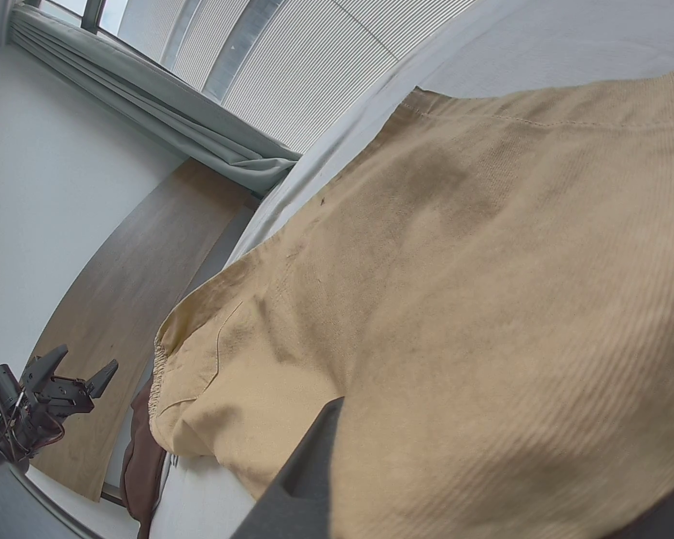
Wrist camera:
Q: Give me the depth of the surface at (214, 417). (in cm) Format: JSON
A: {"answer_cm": 13.3}
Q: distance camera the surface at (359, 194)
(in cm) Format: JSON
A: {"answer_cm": 14.2}
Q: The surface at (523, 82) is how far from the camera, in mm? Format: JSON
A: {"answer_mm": 99}
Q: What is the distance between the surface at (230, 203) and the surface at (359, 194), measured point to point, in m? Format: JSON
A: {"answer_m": 1.234}
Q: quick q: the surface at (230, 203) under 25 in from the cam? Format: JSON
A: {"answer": false}
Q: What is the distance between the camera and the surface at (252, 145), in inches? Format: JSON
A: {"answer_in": 42.5}
